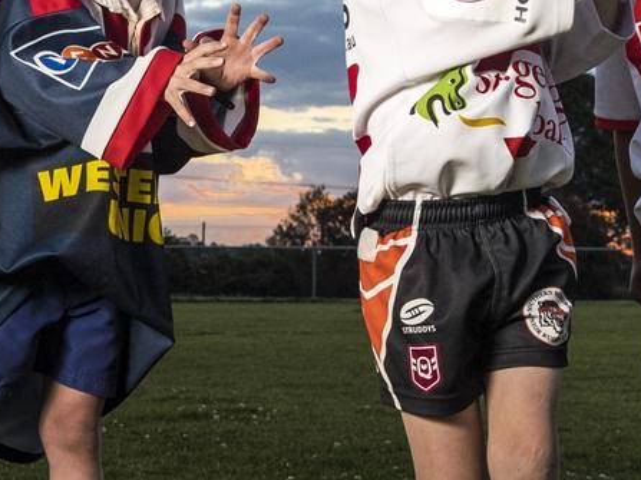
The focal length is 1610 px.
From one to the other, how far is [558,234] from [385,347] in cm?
46

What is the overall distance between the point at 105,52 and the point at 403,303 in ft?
3.14

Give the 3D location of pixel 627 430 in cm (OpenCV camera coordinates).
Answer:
(187, 116, 988)

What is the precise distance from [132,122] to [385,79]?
1.93ft

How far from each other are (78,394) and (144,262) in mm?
371

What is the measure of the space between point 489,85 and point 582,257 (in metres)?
36.7

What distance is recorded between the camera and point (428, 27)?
3486 mm

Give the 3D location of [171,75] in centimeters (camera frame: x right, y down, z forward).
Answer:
(-34, -38, 365)

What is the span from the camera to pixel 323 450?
859 cm

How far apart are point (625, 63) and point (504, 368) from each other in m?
1.16

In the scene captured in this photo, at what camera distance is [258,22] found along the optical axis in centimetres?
365

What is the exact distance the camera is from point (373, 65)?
3.59 m

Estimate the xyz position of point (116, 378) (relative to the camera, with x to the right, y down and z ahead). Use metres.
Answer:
(-0.52, 0.36, 4.13)

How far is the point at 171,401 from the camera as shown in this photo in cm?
1136

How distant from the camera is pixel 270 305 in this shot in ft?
103

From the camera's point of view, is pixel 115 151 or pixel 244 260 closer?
pixel 115 151

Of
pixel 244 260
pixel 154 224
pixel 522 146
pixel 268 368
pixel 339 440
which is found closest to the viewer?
pixel 522 146

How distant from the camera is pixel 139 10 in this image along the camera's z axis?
4.14 m

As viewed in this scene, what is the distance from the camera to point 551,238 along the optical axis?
139 inches

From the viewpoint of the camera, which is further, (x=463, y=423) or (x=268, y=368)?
(x=268, y=368)

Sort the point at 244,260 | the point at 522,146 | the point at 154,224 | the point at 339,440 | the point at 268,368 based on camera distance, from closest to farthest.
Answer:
the point at 522,146 → the point at 154,224 → the point at 339,440 → the point at 268,368 → the point at 244,260

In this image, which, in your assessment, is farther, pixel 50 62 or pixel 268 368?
pixel 268 368

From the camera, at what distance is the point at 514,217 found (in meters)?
3.55
